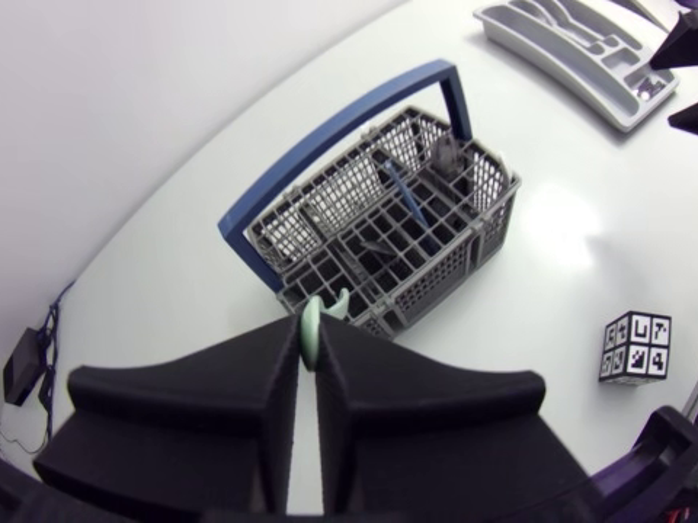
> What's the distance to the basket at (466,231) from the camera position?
9.6 inches
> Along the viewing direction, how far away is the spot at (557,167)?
14.1 inches
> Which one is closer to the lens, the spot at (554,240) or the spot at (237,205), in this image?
The spot at (237,205)
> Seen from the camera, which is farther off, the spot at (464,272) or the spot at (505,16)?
The spot at (505,16)
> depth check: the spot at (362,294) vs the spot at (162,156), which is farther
The spot at (162,156)
